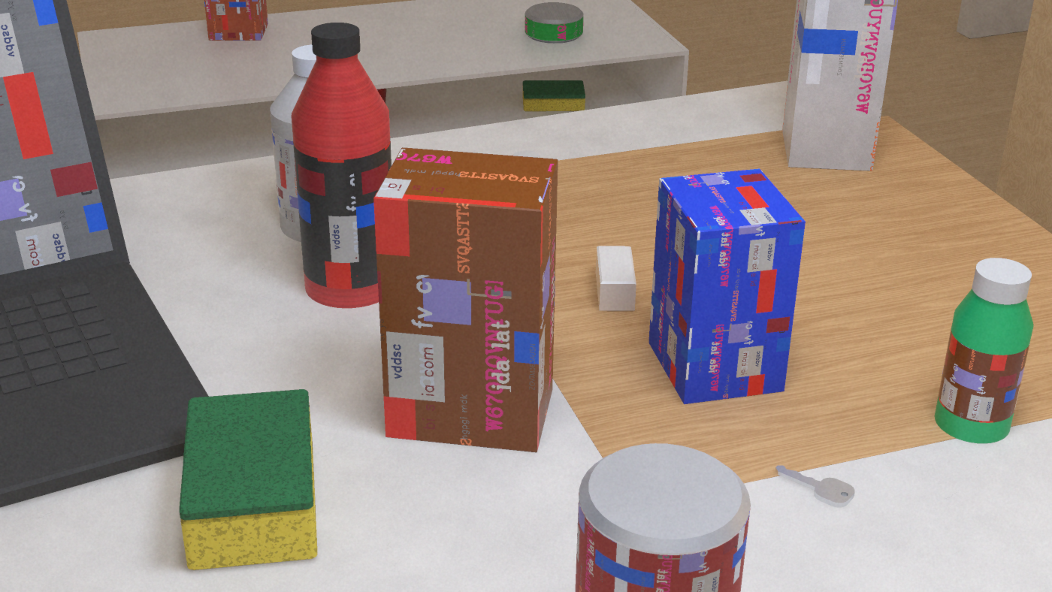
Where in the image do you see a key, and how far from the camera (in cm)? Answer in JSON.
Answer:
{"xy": [822, 488], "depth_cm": 78.0}

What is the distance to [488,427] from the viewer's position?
80.7 cm

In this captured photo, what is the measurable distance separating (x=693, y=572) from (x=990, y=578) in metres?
0.221

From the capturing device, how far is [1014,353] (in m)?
0.793

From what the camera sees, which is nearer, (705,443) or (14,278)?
(705,443)

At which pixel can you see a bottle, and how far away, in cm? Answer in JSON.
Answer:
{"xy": [987, 354], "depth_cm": 79.3}

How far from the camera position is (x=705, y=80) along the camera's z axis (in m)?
3.664

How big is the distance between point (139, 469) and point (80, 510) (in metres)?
0.044

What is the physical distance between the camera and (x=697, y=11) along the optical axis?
13.523ft

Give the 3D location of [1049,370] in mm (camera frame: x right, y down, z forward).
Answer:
(330, 47, 890)

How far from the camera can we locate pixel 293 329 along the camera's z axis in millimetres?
924

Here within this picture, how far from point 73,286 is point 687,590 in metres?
0.528

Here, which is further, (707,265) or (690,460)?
(707,265)

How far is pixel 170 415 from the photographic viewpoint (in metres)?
0.819

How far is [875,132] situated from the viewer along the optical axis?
1121mm

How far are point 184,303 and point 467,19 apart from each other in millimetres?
1242

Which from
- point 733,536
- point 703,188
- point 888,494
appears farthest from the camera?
point 703,188

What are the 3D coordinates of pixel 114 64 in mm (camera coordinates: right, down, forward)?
(-565, -317, 1938)

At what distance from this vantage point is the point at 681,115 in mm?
1235
